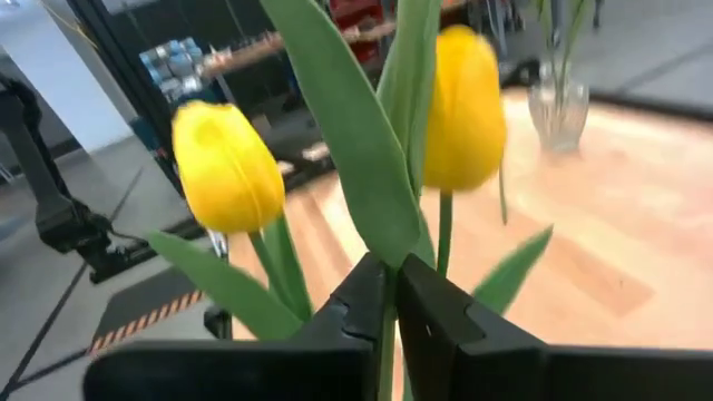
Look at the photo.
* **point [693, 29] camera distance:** 278 cm
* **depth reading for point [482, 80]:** 10 cm
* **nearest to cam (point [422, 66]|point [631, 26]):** point [422, 66]
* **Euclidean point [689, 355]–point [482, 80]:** 8 cm
